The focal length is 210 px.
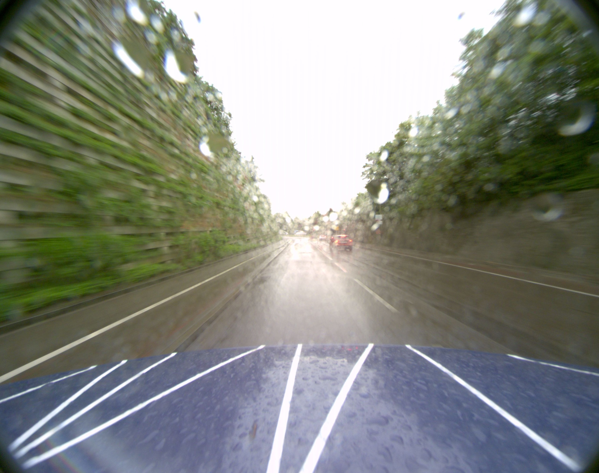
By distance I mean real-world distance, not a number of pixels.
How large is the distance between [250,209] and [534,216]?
27482 millimetres

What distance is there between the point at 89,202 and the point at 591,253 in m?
14.3

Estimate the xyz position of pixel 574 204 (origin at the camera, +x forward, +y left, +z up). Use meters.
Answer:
(6.61, -8.60, 1.06)

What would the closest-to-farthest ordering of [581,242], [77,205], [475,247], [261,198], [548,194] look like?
[77,205] → [581,242] → [548,194] → [475,247] → [261,198]

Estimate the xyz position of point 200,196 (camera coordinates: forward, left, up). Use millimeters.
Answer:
(13060, 6231, 2651)

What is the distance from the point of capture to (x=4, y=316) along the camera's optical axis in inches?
133

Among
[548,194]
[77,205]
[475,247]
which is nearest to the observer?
[77,205]

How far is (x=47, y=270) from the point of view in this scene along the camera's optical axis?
404 cm

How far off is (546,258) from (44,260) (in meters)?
13.5

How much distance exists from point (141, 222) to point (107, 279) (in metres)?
3.73

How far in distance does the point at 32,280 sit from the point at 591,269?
1329 cm

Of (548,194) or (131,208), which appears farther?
(548,194)

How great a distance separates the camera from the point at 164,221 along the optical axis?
937cm

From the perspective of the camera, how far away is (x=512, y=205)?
8.79m

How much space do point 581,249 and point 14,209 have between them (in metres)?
14.4

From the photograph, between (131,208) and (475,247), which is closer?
(131,208)

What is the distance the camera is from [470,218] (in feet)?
36.3

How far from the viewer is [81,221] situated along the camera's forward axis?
585cm

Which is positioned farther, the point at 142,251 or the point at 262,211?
the point at 262,211

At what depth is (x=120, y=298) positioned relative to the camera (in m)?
5.10

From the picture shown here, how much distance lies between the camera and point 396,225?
70.8 ft

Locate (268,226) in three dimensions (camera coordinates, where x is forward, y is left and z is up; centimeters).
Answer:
(4007, 607, 232)

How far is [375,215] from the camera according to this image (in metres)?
30.4
